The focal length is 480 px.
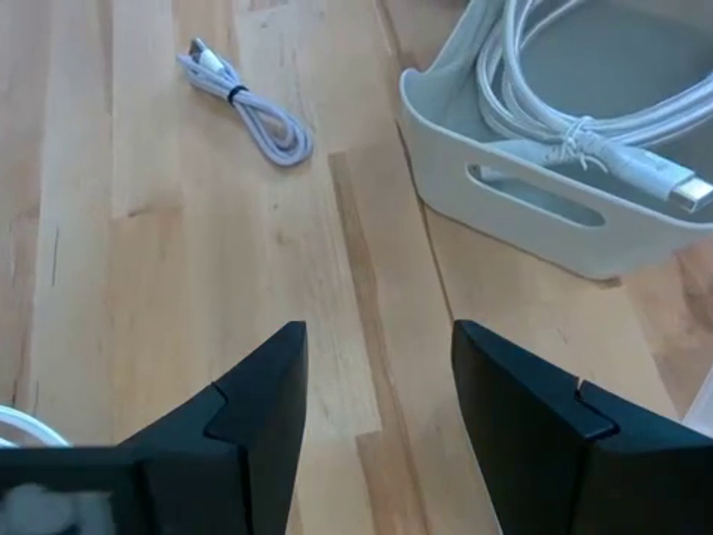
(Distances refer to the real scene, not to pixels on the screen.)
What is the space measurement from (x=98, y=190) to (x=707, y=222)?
1.011ft

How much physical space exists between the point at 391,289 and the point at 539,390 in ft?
0.585

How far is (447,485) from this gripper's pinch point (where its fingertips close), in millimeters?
136

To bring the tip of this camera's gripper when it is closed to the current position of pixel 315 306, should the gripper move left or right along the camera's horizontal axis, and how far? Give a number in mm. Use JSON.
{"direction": "left", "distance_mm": 30}

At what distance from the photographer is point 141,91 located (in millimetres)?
312

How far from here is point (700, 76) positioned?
0.910 feet

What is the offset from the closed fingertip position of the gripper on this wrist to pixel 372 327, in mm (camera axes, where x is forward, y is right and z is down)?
(135, -1, 12)

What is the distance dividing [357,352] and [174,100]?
20.1 cm

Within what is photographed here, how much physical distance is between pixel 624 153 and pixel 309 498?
0.662ft

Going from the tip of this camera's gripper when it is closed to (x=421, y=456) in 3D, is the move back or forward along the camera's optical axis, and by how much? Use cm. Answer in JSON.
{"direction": "forward", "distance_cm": 11.2}

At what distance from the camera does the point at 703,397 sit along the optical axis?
0.722ft

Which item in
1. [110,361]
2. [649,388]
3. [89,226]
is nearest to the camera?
[649,388]

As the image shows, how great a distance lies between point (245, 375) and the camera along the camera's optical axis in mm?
77

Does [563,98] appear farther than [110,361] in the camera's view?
Yes

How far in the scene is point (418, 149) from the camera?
222 millimetres

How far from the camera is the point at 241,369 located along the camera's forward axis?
0.261 ft

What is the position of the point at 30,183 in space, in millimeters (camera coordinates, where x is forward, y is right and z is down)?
(293, -202, -52)

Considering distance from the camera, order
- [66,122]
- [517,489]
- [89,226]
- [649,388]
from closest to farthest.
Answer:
[517,489] < [649,388] < [89,226] < [66,122]

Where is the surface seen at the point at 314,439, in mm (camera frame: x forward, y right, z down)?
(227, -20, 81)

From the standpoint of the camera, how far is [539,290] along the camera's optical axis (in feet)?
0.801

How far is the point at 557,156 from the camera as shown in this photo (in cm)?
22.4

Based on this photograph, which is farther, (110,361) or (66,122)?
(66,122)

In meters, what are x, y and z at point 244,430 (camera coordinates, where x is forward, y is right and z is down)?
(0.061, -0.014, 0.021)

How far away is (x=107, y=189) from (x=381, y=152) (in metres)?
0.165

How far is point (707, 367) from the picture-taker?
8.84 inches

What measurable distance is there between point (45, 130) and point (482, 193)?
27.9 cm
